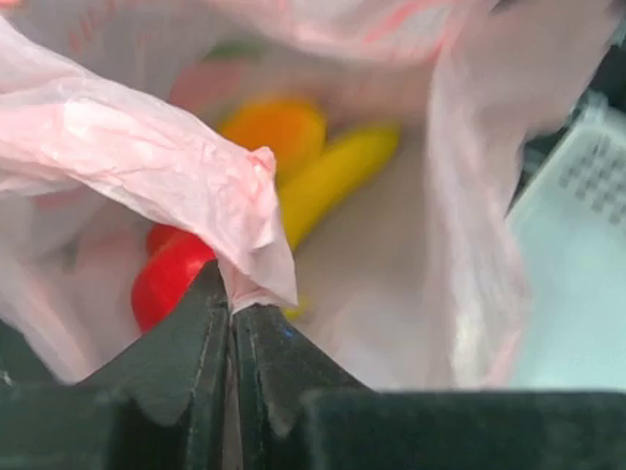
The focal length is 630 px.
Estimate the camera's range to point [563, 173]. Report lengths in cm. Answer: About 48.1 centimetres.
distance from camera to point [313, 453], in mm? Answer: 34 millimetres, roughly.
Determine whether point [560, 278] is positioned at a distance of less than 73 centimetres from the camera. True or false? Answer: True.
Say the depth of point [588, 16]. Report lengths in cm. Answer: Around 26.0 centimetres.
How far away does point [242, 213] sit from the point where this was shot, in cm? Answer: Close to 12.6 centimetres.
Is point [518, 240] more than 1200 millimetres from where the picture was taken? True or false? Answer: False.
